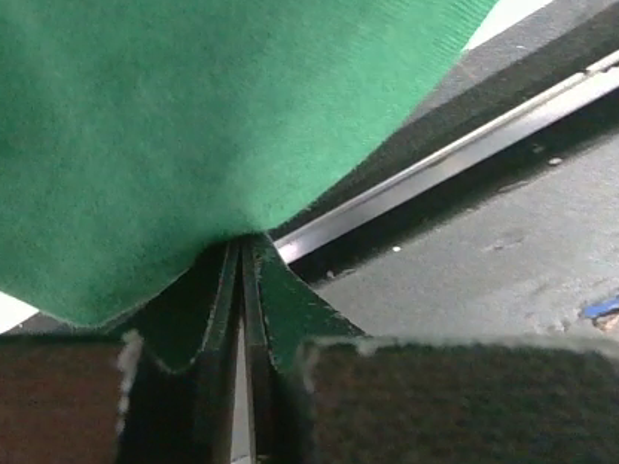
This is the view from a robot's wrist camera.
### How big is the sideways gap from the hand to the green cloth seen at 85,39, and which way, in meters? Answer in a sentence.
The off-center distance of the green cloth seen at 85,39 from the gripper centerline is 0.023 meters to the left.

